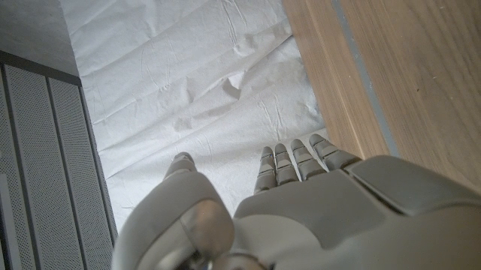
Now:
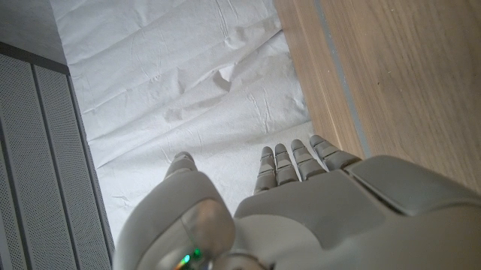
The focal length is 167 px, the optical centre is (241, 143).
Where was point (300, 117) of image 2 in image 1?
[313, 123]
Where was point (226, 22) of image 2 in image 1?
[235, 29]
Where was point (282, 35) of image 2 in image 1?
[293, 41]
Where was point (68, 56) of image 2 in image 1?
[80, 68]
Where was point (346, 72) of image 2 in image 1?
[373, 77]
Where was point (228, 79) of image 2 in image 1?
[238, 86]
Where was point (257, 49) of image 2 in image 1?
[267, 56]
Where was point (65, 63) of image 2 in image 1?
[77, 75]
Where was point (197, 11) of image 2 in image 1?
[206, 20]
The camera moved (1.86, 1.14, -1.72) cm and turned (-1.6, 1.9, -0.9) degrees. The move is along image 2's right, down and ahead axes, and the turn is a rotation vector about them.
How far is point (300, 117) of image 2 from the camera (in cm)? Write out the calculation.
In image 1: (313, 123)
Lens distortion: small
Corrected for the turn = (313, 123) rotated by (1.6, -1.9, 0.9) degrees = (307, 120)
Parallax in x = 307 − 300 = 7 px, too small to triangulate
Depth ≈ 56.7 cm
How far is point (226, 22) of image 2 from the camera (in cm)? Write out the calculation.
In image 1: (235, 29)
Lens distortion: small, but non-square pixels can throw off triangulation
Depth ≈ 59.1 cm
